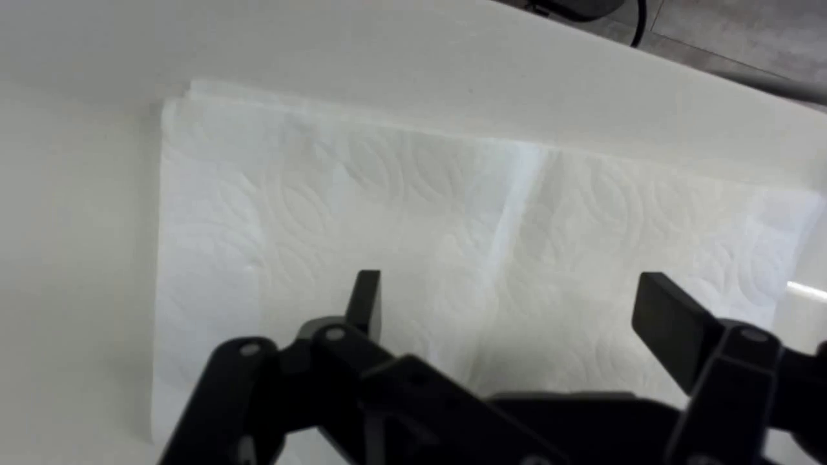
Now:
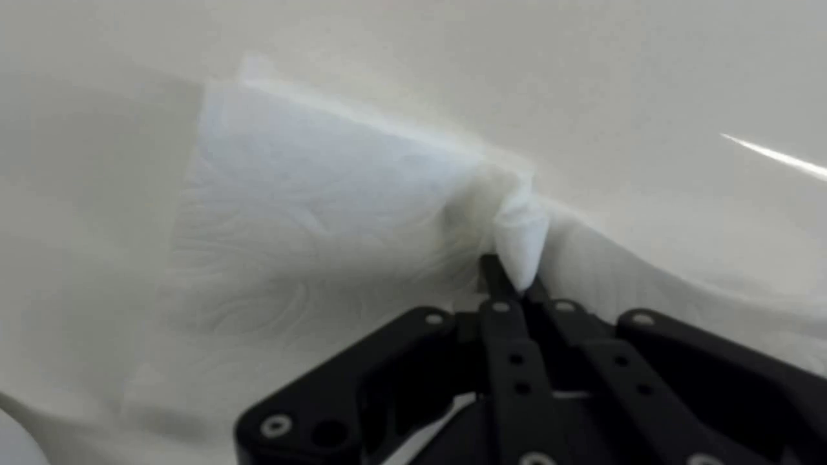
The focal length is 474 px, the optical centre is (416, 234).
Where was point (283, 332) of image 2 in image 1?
out of view
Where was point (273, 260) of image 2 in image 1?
out of view
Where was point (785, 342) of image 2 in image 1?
out of view
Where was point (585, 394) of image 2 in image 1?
on the gripper
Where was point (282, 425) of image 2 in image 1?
on the gripper
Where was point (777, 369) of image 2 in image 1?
on the gripper
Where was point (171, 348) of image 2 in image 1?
out of view
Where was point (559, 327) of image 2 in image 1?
on the gripper
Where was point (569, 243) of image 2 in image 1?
out of view
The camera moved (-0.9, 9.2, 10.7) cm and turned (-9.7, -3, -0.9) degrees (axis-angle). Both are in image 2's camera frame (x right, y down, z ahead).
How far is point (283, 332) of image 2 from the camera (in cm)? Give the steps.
In image 1: out of view, so can't triangulate
Estimated depth ≈ 18.7 cm
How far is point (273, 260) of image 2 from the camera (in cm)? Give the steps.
In image 1: out of view, so can't triangulate
Estimated depth ≈ 17.5 cm
